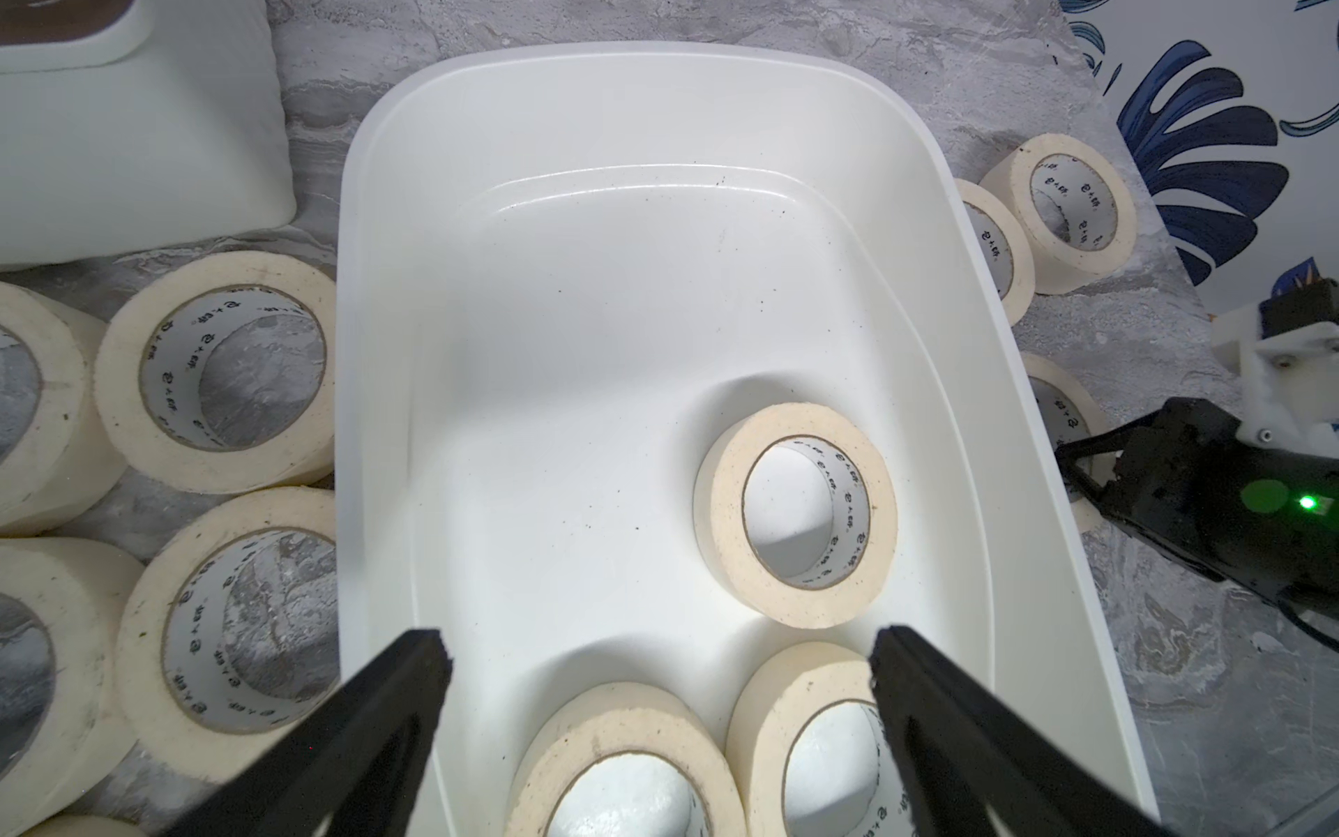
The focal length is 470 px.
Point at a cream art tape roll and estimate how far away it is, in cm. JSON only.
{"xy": [164, 335], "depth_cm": 23.2}
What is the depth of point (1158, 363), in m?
0.38
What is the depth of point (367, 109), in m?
0.31
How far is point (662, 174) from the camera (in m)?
0.33
